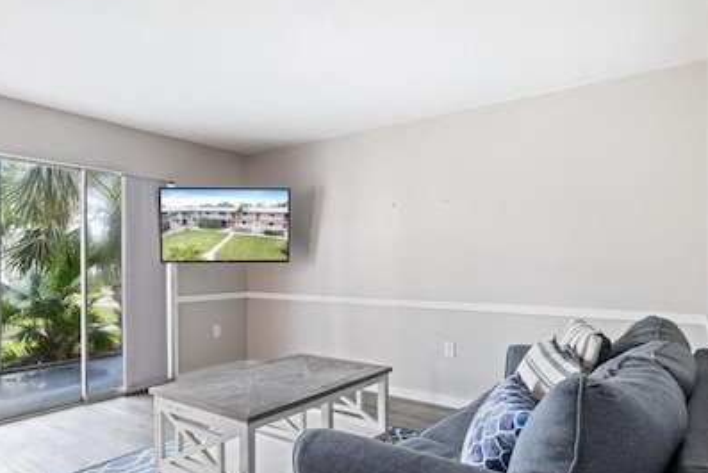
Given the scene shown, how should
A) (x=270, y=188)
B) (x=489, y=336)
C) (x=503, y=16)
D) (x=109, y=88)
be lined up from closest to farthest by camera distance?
(x=503, y=16)
(x=109, y=88)
(x=489, y=336)
(x=270, y=188)

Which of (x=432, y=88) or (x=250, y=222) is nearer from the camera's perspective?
(x=432, y=88)

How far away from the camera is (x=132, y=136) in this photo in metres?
4.32

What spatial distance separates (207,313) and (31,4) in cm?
334

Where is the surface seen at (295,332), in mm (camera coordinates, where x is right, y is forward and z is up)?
(-625, 5014, -990)

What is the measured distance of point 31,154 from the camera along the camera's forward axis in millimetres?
3519

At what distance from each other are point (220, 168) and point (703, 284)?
409 centimetres

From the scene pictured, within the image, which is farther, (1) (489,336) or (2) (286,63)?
(1) (489,336)

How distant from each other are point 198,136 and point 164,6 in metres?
2.45

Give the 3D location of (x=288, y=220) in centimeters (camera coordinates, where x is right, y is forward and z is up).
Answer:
(-65, 470, 15)

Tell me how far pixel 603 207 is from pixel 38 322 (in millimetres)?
5011

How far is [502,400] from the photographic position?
1.75m

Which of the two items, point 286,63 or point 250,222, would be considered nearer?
point 286,63

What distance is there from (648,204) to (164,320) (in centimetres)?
389

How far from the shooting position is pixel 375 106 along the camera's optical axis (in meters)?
3.99

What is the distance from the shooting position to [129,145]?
14.0ft

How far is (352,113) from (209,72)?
1.36 metres

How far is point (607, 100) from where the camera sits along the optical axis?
3656 millimetres

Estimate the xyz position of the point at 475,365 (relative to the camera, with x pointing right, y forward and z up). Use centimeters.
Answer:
(91, 400, -101)

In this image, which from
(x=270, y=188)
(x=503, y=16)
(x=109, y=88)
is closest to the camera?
(x=503, y=16)

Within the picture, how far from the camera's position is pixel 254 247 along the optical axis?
4658 mm

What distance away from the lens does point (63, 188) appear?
4375 mm

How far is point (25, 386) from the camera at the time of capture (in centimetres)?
416
